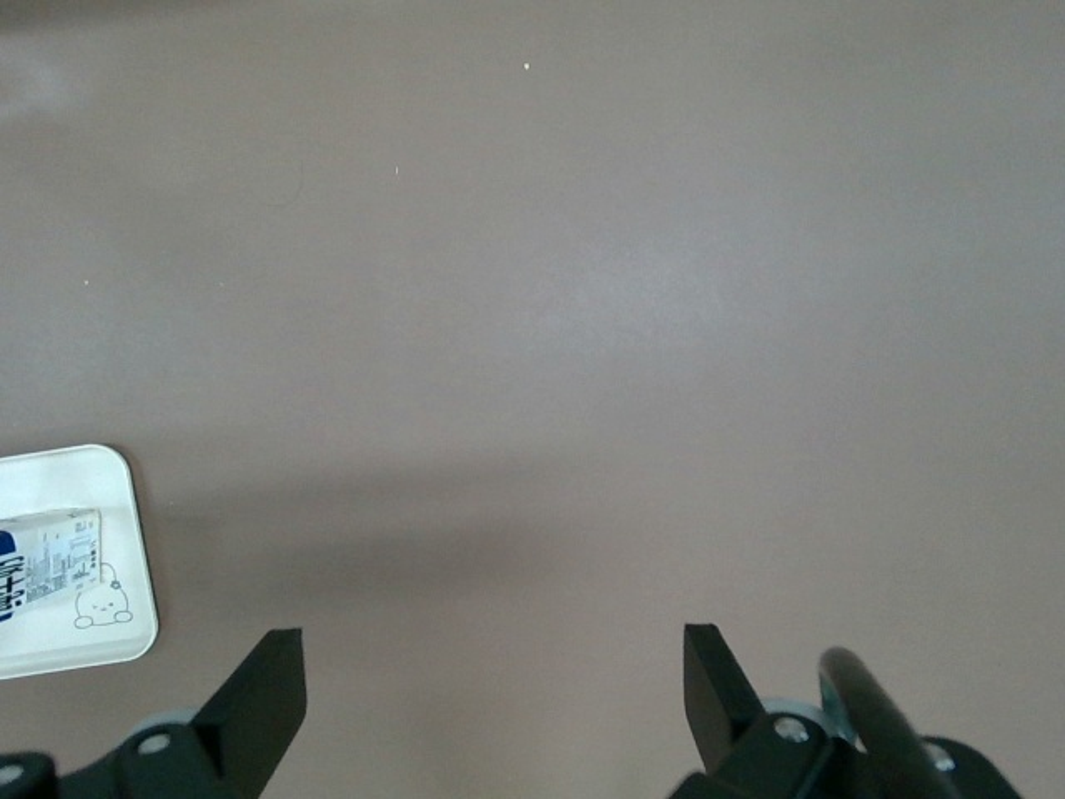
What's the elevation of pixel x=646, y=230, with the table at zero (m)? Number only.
0.000
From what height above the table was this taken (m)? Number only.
0.621
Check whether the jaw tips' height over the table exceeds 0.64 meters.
No
